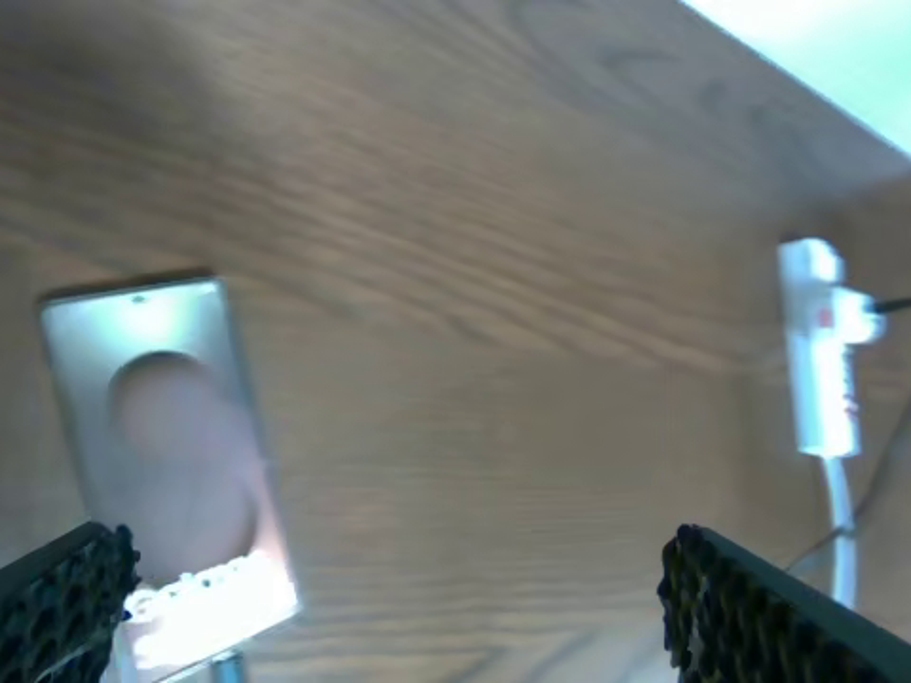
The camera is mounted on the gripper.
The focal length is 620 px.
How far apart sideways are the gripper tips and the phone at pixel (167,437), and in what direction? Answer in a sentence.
The side offset from the fingertips to the phone at pixel (167,437) works out to 99mm to the left.
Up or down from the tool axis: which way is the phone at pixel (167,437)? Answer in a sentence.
For pointing at the phone at pixel (167,437), the required vertical shift in gripper coordinates is down.
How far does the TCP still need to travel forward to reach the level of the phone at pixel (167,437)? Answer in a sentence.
The axial distance from the jaws to the phone at pixel (167,437) is 148mm.
